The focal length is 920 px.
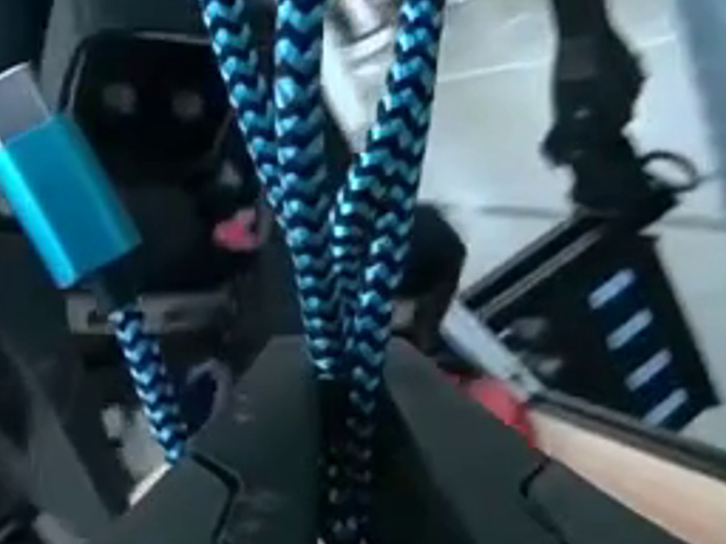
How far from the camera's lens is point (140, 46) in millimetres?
222

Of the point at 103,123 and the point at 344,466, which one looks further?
the point at 103,123

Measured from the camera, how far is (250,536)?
0.205 ft

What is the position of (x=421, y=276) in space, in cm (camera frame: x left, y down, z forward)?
(-1.6, 0.1, 27.7)

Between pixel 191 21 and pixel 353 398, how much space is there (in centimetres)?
15.8

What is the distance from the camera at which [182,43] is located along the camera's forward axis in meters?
0.225

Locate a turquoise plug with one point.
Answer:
[43,188]

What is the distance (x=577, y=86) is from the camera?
82.3 centimetres

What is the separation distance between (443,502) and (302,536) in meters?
0.012

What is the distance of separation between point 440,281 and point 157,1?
0.382 ft

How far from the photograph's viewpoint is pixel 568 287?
0.833m

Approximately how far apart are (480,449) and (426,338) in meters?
0.215

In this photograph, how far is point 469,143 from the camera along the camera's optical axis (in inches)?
169.49

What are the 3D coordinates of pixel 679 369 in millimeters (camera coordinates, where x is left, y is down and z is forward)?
(-285, 88, 876)

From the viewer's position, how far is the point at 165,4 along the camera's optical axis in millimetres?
227

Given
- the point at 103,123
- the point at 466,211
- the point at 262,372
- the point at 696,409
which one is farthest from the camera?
the point at 466,211

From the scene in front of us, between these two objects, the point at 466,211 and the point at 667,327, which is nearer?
the point at 667,327

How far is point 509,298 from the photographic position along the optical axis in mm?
819

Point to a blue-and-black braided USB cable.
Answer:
(324,60)
